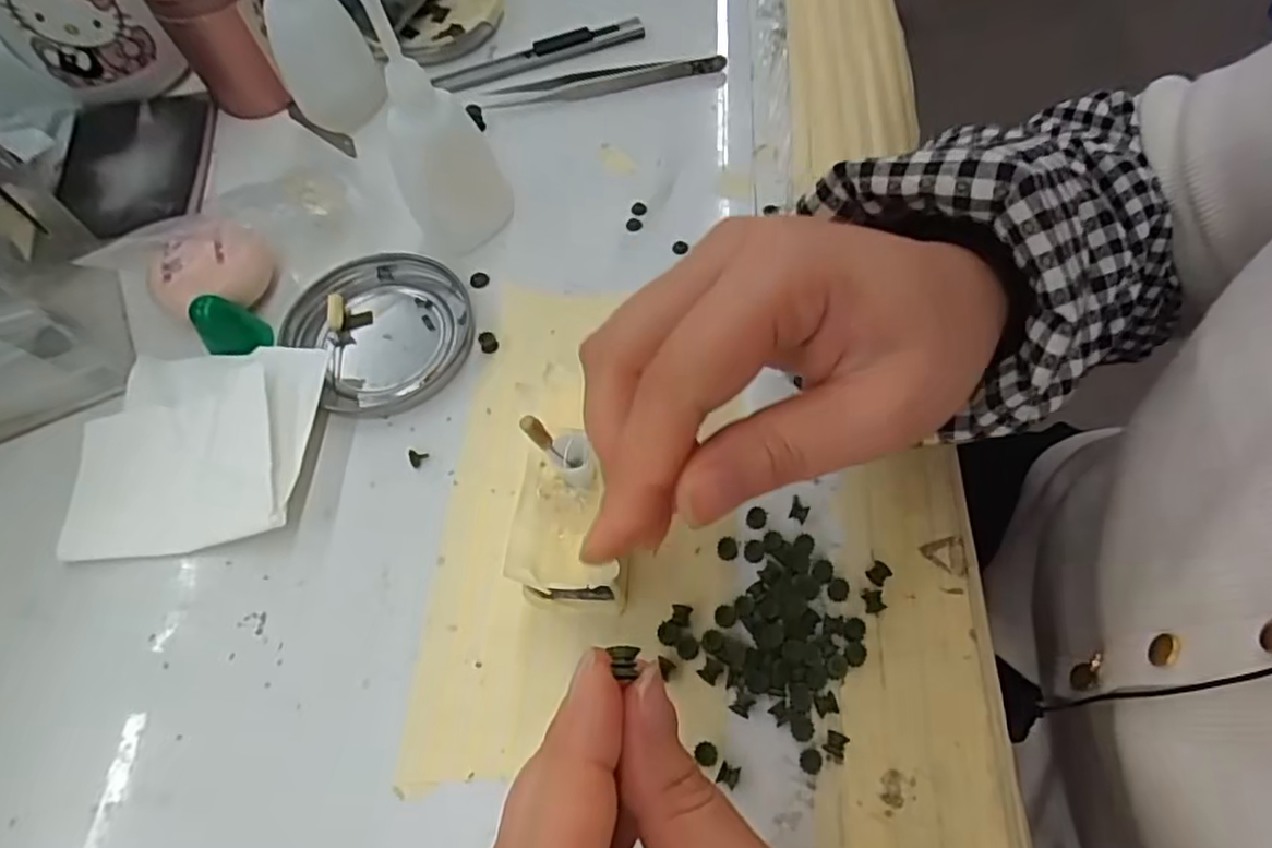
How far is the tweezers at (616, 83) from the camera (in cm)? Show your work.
Opposite edges: (475, 102), (726, 63)
Real size across the line of sight ≈ 13.4 cm
Apparent size = √((726 − 475)² + (102 − 63)²) = 254 px
Focal length ≈ 720 px
Depth = focal length × real size ÷ apparent size = 720 × 13.4 ÷ 254 = 38.0 cm
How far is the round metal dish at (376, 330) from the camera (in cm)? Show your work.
Opposite edges: (278, 335), (474, 335)
Real size across the line of sight ≈ 8.4 cm
Apparent size = 474 − 278 = 196 px
Depth = focal length × real size ÷ apparent size = 720 × 8.4 ÷ 196 = 30.9 cm
